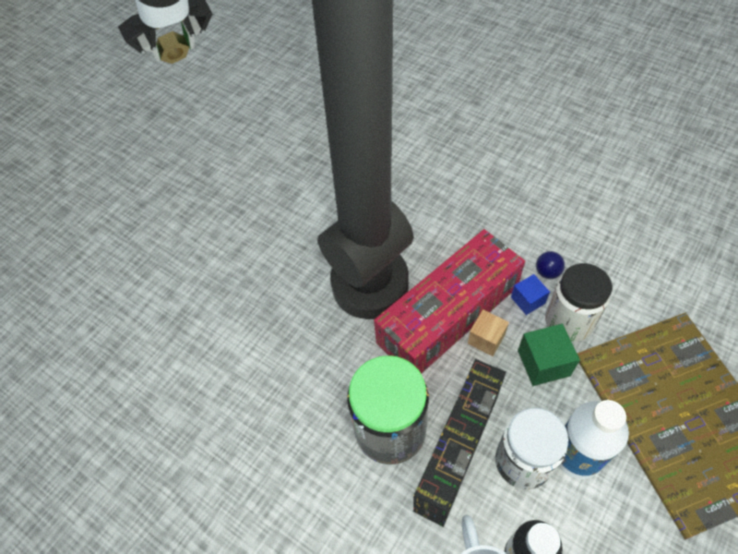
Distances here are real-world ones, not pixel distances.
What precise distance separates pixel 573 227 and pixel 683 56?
0.446 metres

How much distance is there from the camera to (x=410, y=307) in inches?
30.72

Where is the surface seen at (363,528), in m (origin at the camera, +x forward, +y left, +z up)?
(0.711, 0.007, -0.291)

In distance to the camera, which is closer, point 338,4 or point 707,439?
point 338,4

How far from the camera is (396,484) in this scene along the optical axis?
735 millimetres

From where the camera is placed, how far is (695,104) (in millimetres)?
1033

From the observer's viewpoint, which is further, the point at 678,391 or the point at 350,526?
the point at 678,391

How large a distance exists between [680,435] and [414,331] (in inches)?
13.41

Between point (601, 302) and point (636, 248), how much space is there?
204 mm

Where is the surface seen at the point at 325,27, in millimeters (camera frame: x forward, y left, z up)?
(478, 34, 194)

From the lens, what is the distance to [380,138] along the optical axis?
58.7 centimetres

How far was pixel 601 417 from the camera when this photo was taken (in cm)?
62.1

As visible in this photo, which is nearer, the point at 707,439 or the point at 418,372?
the point at 418,372

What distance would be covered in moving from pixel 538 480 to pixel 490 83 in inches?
27.48

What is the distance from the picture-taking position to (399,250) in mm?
775

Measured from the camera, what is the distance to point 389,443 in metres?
0.669

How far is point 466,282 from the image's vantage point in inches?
31.33
